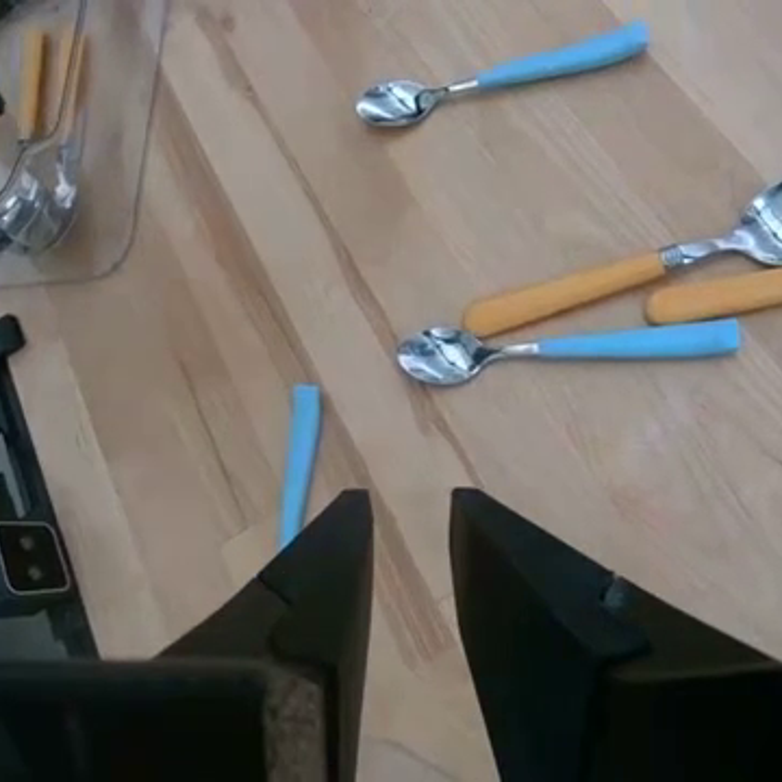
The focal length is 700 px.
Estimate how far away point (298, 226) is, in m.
0.41
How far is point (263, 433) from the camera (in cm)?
38.9
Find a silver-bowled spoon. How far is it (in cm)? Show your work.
Position in the image: (396, 101)
Edge pixels: (359, 112), (647, 43)
Apparent span = √((647 − 359)² + (112 − 43)²) = 296 px
Actual span ≈ 15.4 cm
Depth = focal length × actual span ÷ apparent span = 700 × 15.4 ÷ 296 = 36.4 cm
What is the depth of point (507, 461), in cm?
34.0
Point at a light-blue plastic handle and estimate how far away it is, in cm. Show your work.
Position in the image: (620, 44)
Edge pixels: (481, 88), (648, 35)
Apparent span = √((648 − 481)² + (88 − 35)²) = 175 px
Actual span ≈ 8.7 cm
Depth = focal length × actual span ÷ apparent span = 700 × 8.7 ÷ 175 = 34.8 cm
